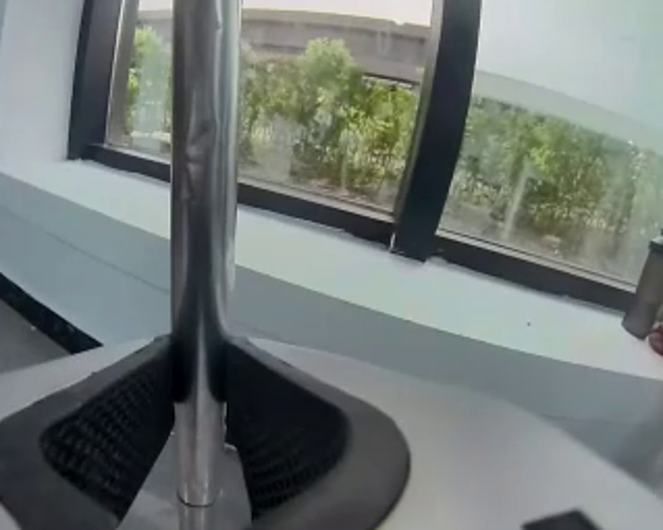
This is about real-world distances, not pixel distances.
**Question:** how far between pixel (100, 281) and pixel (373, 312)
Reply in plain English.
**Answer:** Measured in 3D, the distance from pixel (100, 281) to pixel (373, 312) is 46 cm.

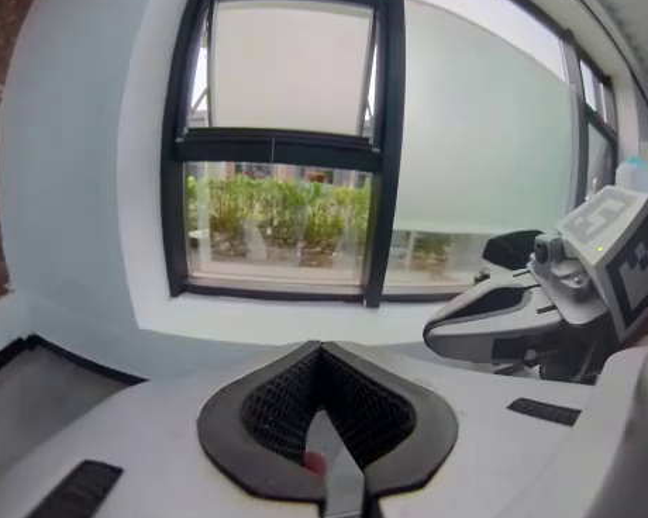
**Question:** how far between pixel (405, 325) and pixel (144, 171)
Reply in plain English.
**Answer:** Measured in 3D, the distance from pixel (405, 325) to pixel (144, 171) is 117 cm.

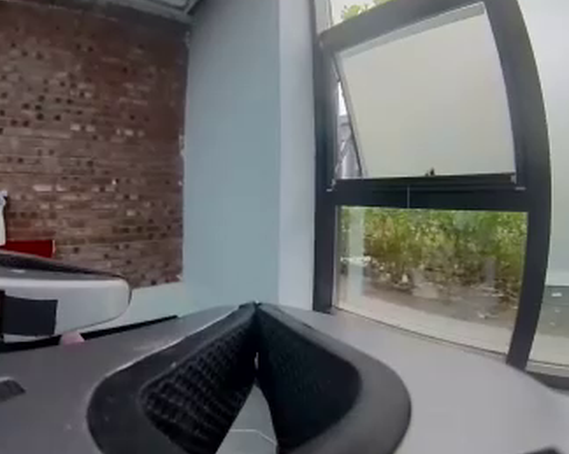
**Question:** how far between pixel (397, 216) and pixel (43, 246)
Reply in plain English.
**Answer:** Measured in 3D, the distance from pixel (397, 216) to pixel (43, 246) is 202 cm.

